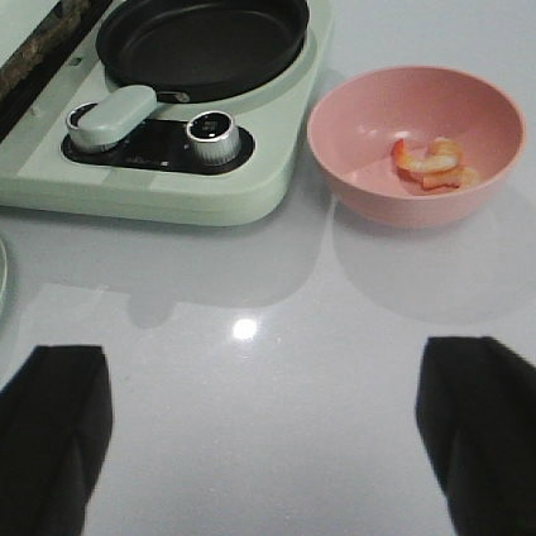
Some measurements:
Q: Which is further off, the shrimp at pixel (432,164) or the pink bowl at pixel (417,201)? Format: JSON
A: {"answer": "shrimp"}
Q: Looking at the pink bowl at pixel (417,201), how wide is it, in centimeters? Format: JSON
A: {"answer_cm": 12.5}
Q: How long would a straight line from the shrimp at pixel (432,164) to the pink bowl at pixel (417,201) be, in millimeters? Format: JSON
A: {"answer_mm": 68}
